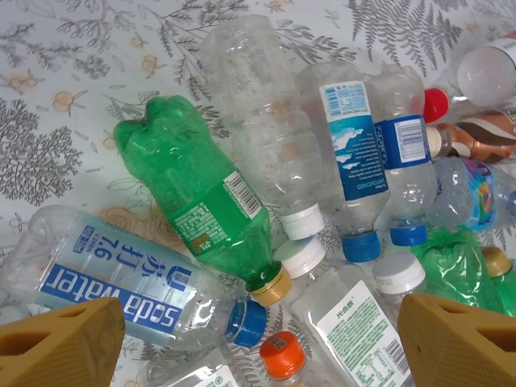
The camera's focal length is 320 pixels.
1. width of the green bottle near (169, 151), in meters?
Approximately 0.054 metres.
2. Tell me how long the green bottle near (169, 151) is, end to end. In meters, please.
Approximately 0.153 metres.
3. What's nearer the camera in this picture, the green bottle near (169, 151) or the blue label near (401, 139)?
The green bottle.
